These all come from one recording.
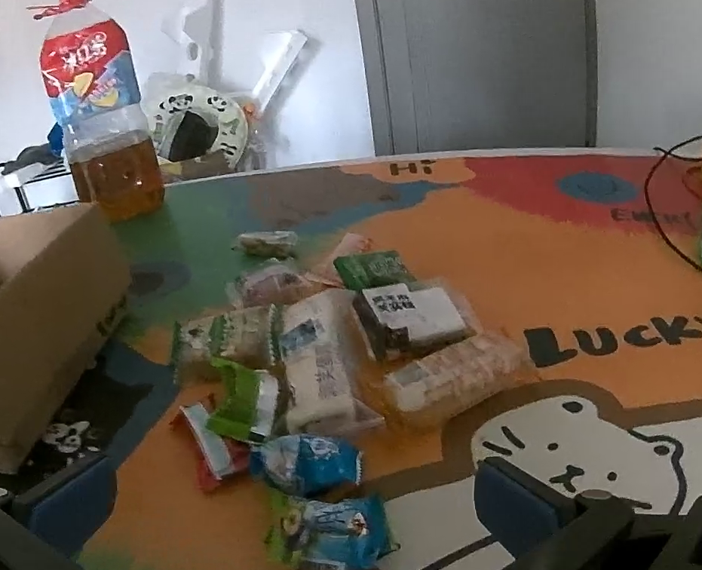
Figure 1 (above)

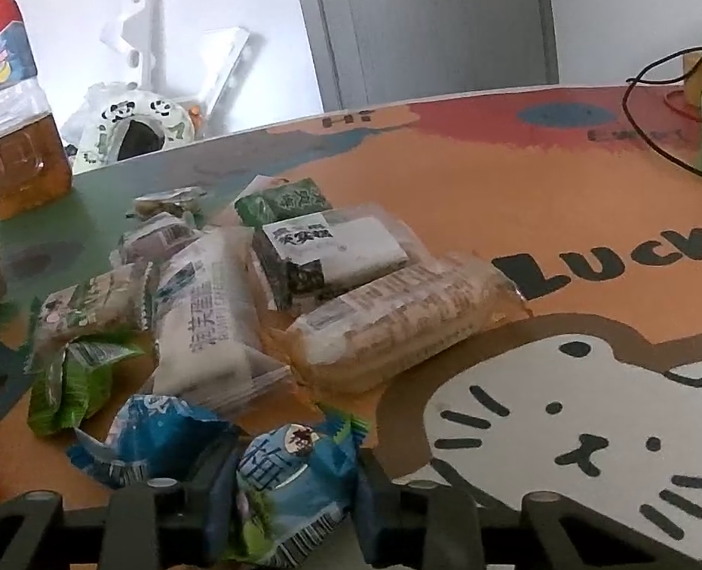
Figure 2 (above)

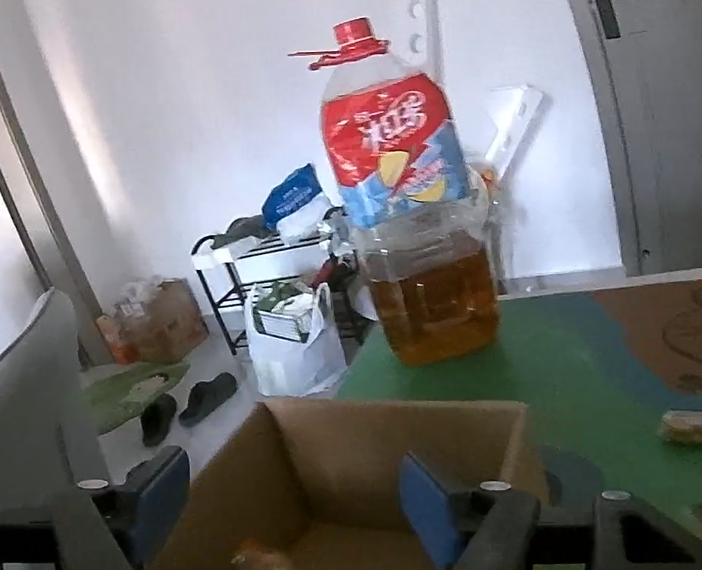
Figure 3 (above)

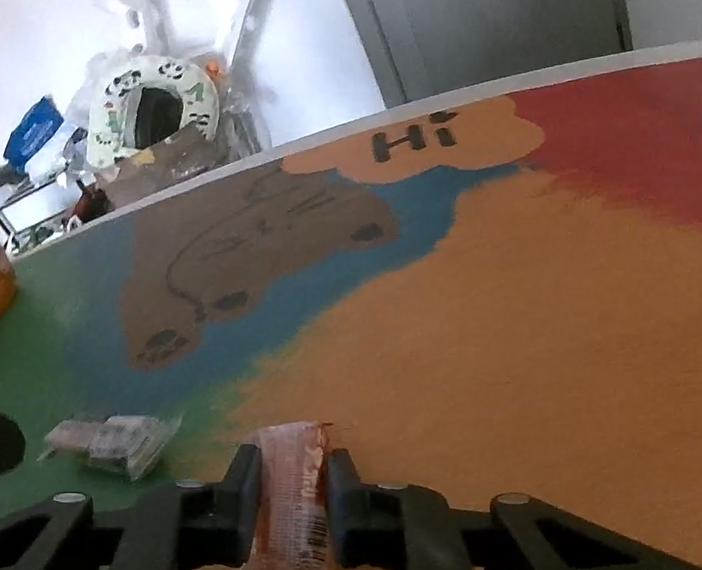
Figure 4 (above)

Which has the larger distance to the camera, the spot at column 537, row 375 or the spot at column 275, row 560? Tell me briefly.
Farther: the spot at column 537, row 375

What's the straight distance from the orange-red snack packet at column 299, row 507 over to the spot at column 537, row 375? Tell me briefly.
Looks like 0.095 metres.

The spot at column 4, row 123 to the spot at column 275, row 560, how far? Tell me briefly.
Approximately 2.159 metres.

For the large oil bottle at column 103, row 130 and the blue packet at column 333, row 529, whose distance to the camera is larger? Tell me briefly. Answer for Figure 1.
The large oil bottle sits farther back.

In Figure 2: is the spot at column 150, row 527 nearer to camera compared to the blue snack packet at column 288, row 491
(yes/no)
yes

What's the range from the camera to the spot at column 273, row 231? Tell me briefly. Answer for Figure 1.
Approximately 0.505 metres.

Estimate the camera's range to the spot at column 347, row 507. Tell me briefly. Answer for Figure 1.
Roughly 0.240 metres from the viewpoint.

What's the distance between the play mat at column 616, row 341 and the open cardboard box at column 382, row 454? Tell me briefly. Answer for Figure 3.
Around 0.254 metres, point to point.

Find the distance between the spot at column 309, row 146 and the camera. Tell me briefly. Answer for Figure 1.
Roughly 2.114 metres.

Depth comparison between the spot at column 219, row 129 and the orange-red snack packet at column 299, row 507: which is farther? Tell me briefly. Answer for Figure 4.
It would be the spot at column 219, row 129.

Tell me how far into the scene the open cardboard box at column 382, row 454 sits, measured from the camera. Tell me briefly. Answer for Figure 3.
0.292 metres or so.

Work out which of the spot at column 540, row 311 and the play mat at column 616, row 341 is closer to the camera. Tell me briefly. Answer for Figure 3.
The play mat at column 616, row 341 is closer to the camera.

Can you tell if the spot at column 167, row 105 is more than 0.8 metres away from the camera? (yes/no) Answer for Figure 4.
yes

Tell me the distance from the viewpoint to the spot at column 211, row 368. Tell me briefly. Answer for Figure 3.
Looks like 2.315 metres.

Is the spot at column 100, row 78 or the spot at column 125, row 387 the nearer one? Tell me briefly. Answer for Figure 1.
The spot at column 125, row 387 is closer.

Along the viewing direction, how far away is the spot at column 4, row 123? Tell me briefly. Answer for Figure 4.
I'd estimate 1.738 metres.

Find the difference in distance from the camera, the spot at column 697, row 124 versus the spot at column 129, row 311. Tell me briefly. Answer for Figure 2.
Approximately 0.173 metres.

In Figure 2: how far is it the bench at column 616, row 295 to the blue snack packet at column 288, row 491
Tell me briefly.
It comes to 0.180 metres.

